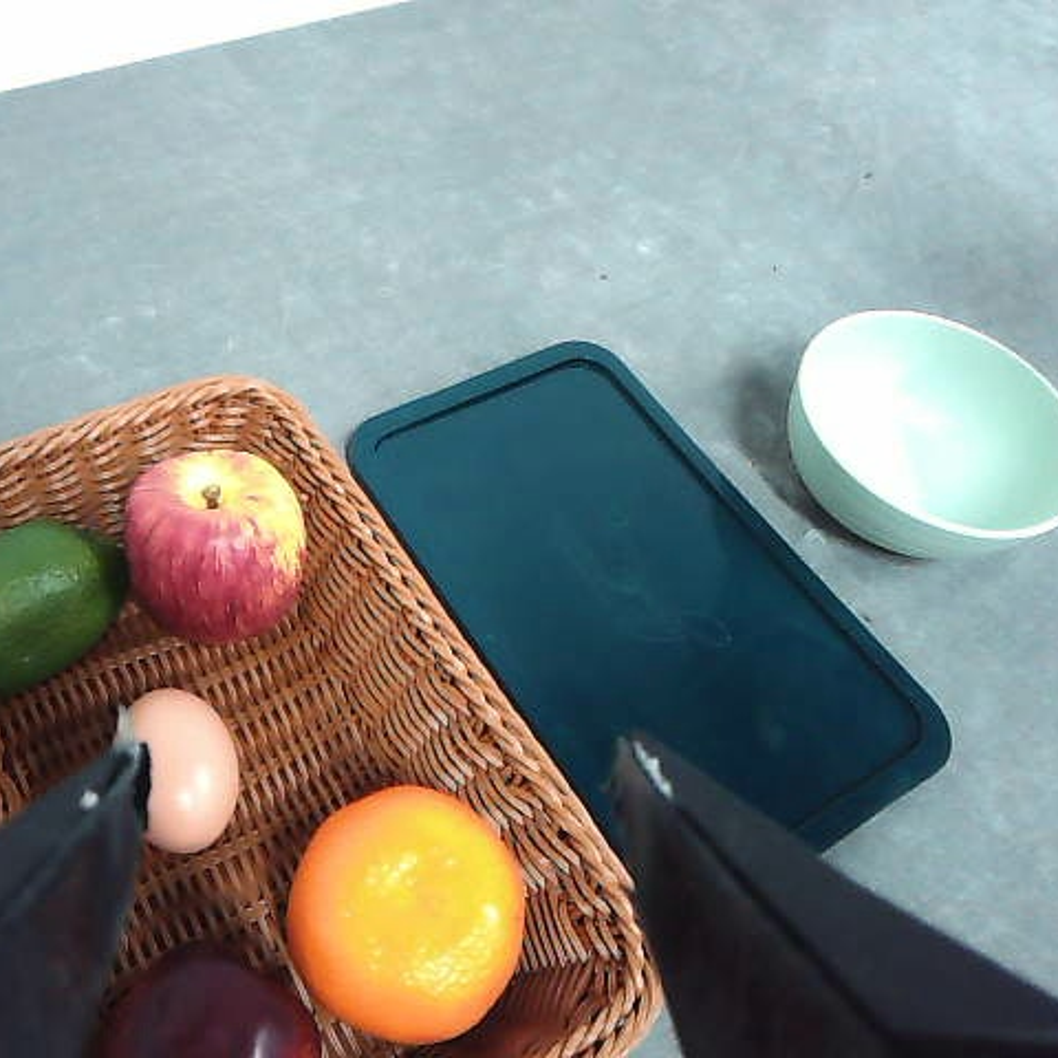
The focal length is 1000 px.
Q1. Let's figure out how wide the apple at pixel (214,523) is. In centimeters, please. Number only.
A1. 6.6

